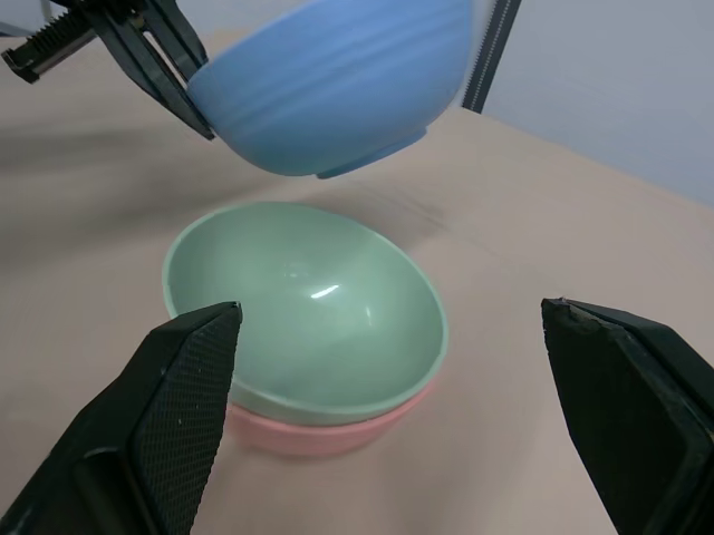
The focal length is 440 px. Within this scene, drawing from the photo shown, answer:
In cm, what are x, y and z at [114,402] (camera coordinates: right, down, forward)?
(-3.3, 1.9, 6.2)

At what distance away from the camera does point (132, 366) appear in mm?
69

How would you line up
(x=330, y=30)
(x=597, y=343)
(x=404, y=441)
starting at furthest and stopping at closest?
(x=404, y=441) > (x=330, y=30) > (x=597, y=343)

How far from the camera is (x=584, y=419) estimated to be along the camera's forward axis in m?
0.080

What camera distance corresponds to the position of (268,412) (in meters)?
0.152

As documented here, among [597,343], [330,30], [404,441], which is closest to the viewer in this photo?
[597,343]

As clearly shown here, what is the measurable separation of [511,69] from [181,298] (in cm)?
82.8

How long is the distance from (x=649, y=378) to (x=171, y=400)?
2.79 inches

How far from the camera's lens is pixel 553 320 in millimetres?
94

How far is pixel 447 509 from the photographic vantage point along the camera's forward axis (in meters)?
0.201

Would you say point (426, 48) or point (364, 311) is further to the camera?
point (364, 311)

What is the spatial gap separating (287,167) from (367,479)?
5.90 inches

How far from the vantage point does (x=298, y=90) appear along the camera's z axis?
167 millimetres

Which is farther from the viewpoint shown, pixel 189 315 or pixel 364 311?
pixel 364 311

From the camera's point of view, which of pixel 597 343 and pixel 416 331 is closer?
pixel 597 343

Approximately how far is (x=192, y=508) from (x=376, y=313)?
19.5 cm

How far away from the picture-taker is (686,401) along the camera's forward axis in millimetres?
60

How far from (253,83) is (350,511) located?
0.185 m

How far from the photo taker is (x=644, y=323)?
0.243 ft

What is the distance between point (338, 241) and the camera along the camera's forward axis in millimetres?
264

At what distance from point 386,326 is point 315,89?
0.139 m

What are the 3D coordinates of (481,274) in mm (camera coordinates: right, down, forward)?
(104, 6, 352)

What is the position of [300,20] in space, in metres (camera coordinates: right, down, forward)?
(-0.018, -0.087, 0.155)
